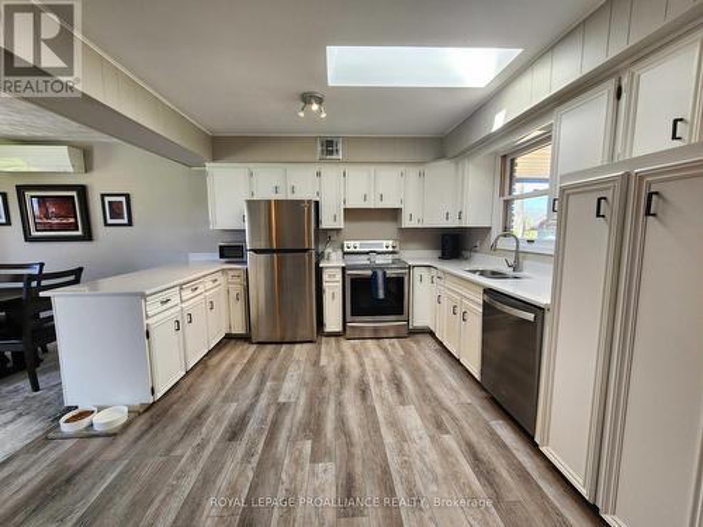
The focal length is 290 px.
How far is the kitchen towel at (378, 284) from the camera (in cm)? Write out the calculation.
Opposite edges: (378, 268), (378, 300)
True size ~ 36.9 cm
Apparent size = 300 - 268 = 32 px
Depth = focal length * true size / apparent size = 290 * 36.9 / 32 = 334.4 cm
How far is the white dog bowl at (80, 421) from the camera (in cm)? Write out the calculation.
Opposite edges: (59, 424), (97, 411)
True size ~ 26.9 cm
Apparent size = sqrt((97 - 59)**2 + (424 - 411)**2) = 40 px
Depth = focal length * true size / apparent size = 290 * 26.9 / 40 = 195.0 cm
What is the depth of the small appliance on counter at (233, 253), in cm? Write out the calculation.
Opposite edges: (218, 252), (245, 252)
True size ~ 34.7 cm
Apparent size = 245 - 218 = 27 px
Depth = focal length * true size / apparent size = 290 * 34.7 / 27 = 372.7 cm
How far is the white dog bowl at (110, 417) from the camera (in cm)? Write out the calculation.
Opposite edges: (92, 423), (128, 414)
True size ~ 25.8 cm
Apparent size = sqrt((128 - 92)**2 + (423 - 414)**2) = 37 px
Depth = focal length * true size / apparent size = 290 * 25.8 / 37 = 202.2 cm
